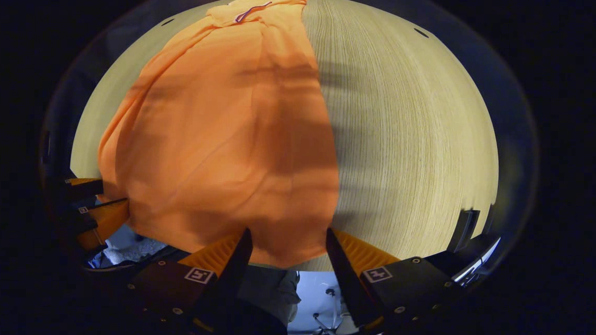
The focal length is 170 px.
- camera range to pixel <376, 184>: 14 centimeters
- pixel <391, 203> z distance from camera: 14 centimeters
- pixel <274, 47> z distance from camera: 15 centimeters
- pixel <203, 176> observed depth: 13 centimeters
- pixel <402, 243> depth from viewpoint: 14 centimeters
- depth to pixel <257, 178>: 14 centimeters
